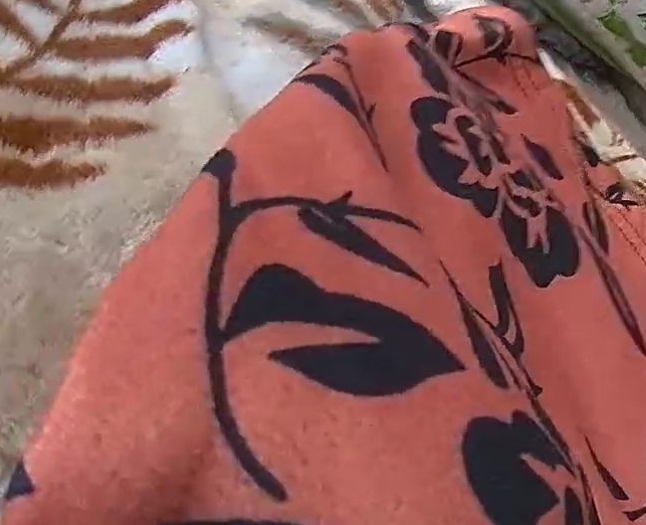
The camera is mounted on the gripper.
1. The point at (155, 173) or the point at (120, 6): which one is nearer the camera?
The point at (155, 173), by the look of it.
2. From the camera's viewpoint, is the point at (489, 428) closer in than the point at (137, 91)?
Yes.
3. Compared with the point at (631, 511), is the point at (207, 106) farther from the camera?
Yes.
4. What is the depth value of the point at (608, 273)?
That's 17.8 centimetres.
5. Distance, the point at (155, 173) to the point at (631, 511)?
About 15.1 centimetres apart.
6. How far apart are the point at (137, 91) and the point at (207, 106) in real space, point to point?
I'd say 2.2 centimetres.
